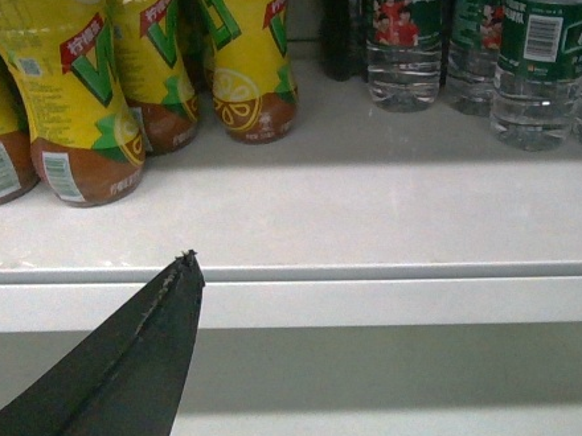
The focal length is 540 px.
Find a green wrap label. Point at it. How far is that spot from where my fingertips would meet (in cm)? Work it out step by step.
Where the fingertips would meet: pixel (415, 281), depth ≈ 10.0 cm
Green wrap label: pixel (546, 38), depth ≈ 36.2 cm
Ahead = object depth - fingertip depth = 36.2 - 10.0 = 26.2 cm
Right of the fingertips ≈ 11.2 cm
Down from the fingertips ≈ -10.6 cm
Distance = √(ahead² + right² + down²) = √(26.2² + 11.2² + (-10.6)²) = 30.4 cm
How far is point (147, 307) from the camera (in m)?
0.082
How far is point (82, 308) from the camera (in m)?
0.297
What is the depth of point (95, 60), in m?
0.309
